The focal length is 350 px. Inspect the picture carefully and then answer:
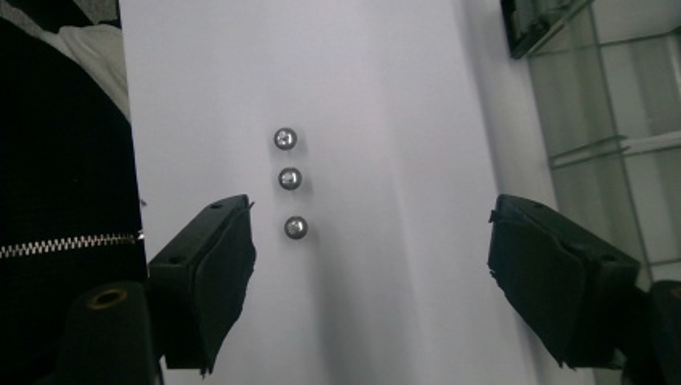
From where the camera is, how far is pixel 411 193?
149mm

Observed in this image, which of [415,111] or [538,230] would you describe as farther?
[415,111]

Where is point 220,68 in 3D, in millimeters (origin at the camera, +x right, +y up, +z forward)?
(-53, 55, 155)

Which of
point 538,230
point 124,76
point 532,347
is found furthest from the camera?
point 124,76

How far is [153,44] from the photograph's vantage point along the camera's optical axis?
15.7 centimetres

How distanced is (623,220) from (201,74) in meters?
0.192

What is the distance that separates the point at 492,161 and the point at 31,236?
0.708 ft

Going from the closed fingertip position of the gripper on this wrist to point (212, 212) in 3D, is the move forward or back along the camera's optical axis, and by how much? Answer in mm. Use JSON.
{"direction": "back", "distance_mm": 25}

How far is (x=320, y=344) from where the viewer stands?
0.146 meters

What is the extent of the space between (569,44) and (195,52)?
16.1 cm

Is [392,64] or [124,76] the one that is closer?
[392,64]

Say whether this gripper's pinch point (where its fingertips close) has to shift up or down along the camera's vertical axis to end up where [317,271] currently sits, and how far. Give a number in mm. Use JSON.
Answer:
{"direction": "down", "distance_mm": 27}

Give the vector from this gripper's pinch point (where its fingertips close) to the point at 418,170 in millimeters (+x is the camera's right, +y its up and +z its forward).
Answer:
(25, 16, 37)

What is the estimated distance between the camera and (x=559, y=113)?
0.487 ft

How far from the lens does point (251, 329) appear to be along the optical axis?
0.482 feet

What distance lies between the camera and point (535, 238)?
0.078 meters

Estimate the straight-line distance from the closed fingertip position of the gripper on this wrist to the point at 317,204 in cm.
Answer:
4.2

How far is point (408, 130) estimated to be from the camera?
0.495 feet

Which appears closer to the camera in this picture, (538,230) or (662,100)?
(538,230)

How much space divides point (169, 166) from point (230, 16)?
7.2cm

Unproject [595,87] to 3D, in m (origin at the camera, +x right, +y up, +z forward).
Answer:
(0.110, 0.045, 0.149)

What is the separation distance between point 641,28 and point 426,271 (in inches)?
5.23

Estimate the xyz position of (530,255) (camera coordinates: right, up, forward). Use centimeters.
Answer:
(4.4, -1.5, 7.9)

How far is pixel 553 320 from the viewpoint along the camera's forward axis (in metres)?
0.072

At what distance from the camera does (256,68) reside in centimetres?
15.5

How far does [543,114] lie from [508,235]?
87 millimetres

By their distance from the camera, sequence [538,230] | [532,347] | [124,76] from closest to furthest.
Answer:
[538,230], [532,347], [124,76]
